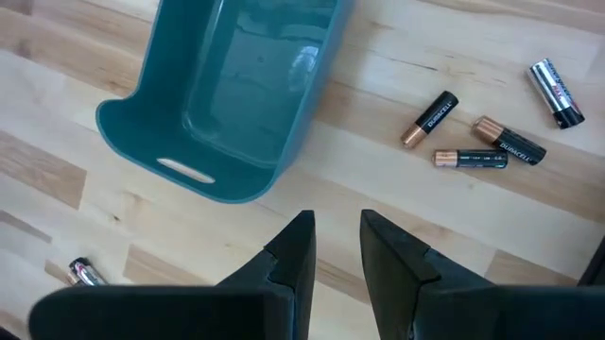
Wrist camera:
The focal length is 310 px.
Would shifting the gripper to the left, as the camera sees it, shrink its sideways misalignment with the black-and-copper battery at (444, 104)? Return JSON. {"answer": "no"}
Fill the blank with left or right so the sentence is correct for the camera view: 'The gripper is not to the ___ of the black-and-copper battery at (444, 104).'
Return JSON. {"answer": "right"}
